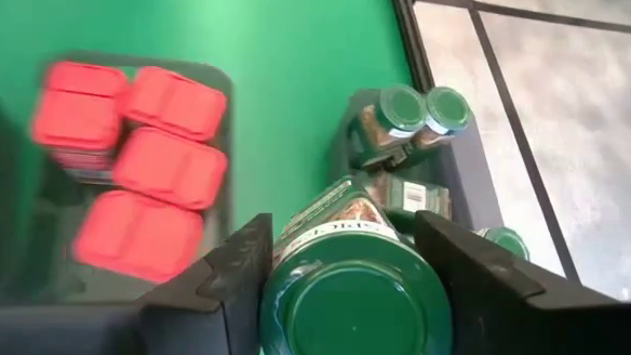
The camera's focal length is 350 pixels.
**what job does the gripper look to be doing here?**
sorting containers into bins

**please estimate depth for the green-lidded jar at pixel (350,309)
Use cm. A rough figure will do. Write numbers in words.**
Eight centimetres.

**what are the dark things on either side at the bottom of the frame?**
gripper fingers

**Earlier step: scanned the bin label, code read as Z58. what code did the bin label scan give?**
The bin label scan gave Z58.

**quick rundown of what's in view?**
A gripper holding a green-lidded jar, a bin of red-topped containers, a bin with more green-lidded jars, a green surface and a pale tiled floor.

